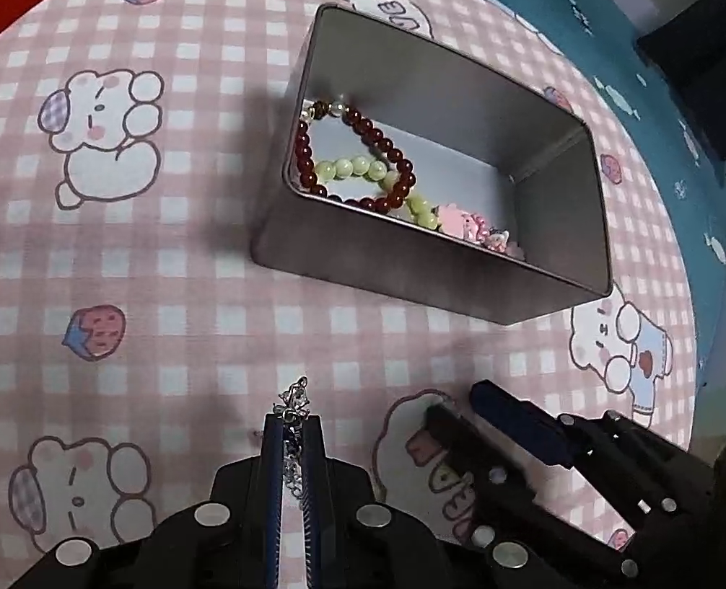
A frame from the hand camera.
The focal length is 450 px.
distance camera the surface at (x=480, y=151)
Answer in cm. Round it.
Maybe 24cm.
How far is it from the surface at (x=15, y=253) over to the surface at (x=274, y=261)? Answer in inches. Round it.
4in or so.
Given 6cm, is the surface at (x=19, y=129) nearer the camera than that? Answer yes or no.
no
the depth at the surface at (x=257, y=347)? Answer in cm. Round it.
The camera is 17cm from the surface at (x=257, y=347).
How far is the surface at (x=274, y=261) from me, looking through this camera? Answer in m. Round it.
0.18m.
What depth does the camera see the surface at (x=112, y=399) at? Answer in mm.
That's 147mm.
